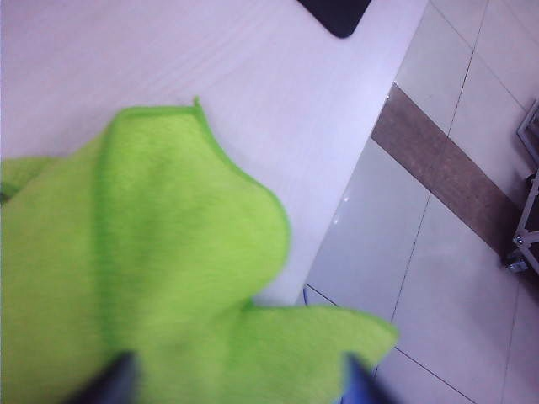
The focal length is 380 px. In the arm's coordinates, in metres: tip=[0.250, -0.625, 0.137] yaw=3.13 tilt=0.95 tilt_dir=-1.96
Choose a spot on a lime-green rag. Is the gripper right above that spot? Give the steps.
Lime-green rag: at (141, 241)
Where the gripper would land: (168, 348)
Gap right in the picture ≈ -0.017 m
Gap up in the picture ≈ 0.044 m
Picture right, in the arm's axes = (cos(yaw), sin(yaw)) = (cos(3.13), sin(3.13)) = (-1.000, 0.012)
Picture up, in the arm's axes = (-sin(yaw), cos(yaw)) = (-0.012, -1.000)
Move = gap right × picture right + gap up × picture up = -0.017 × (-1.000, 0.012) + 0.044 × (-0.012, -1.000) = (0.016, -0.044) m
Target = tip + move = (0.250, -0.625) + (0.016, -0.044) = (0.266, -0.669) m
Distance to move = √(0.016² + (-0.044)²) = 0.047 m
Lined up (within 0.02 m)? 0.047 ≥ 0.02, so no
